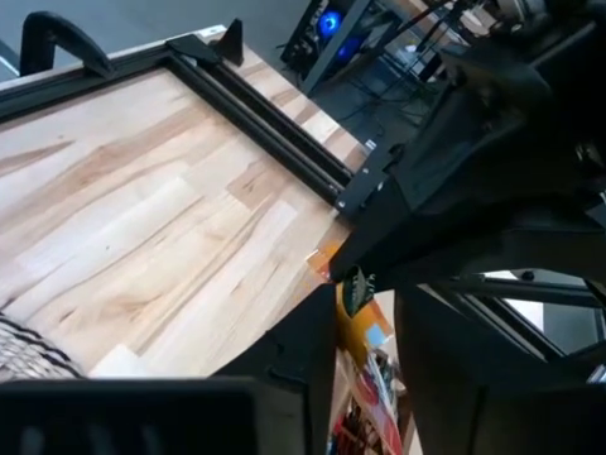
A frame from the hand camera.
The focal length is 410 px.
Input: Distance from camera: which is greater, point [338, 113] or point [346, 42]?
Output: Point [338, 113] is the farther one.
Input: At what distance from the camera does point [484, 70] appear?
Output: It's roughly 101 mm from the lens.
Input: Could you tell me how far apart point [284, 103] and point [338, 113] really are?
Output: I get 1558 mm.
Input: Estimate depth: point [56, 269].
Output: Depth: 355 mm.
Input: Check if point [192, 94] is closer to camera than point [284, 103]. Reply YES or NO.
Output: YES
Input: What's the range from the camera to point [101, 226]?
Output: 399 mm, roughly.
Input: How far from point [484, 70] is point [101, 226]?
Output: They're about 382 mm apart.
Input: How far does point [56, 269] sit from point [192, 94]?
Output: Roughly 320 mm.
